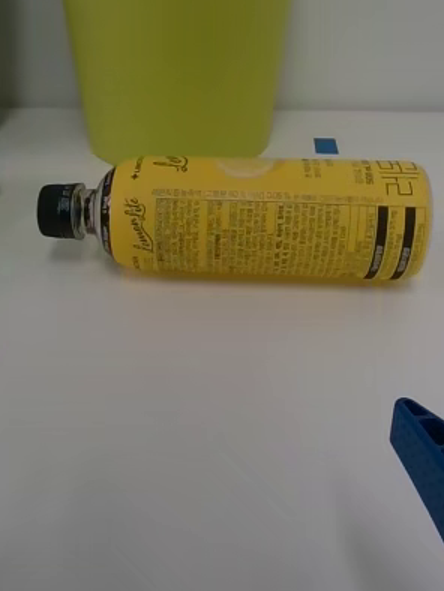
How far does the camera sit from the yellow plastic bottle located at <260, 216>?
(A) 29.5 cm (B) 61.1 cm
A
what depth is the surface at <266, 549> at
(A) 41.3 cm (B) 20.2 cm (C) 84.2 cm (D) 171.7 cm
B
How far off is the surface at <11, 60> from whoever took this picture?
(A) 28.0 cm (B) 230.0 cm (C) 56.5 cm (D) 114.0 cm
C
